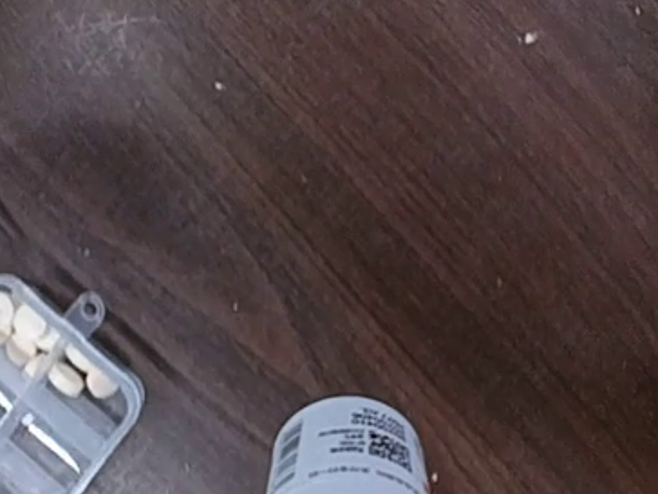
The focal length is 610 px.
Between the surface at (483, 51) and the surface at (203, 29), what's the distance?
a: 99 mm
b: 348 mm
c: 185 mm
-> a: 99 mm
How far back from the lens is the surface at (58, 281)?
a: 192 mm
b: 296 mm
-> a: 192 mm
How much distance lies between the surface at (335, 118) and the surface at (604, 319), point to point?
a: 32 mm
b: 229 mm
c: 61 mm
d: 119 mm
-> d: 119 mm
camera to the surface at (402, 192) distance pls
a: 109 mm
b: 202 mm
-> b: 202 mm
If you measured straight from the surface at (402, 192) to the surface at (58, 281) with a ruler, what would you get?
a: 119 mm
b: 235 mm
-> a: 119 mm
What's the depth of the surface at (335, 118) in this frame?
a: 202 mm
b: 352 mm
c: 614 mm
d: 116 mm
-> a: 202 mm
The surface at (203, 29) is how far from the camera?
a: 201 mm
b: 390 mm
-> a: 201 mm
